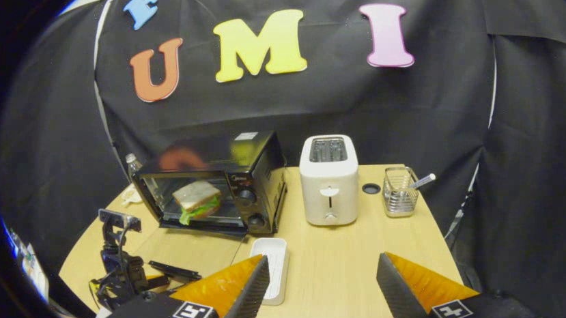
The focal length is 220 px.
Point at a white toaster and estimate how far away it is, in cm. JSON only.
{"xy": [328, 157], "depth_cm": 49.7}
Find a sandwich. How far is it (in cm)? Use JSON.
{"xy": [198, 196], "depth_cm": 49.5}
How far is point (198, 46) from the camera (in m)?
0.630
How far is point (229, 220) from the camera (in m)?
0.501
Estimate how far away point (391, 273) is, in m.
0.107
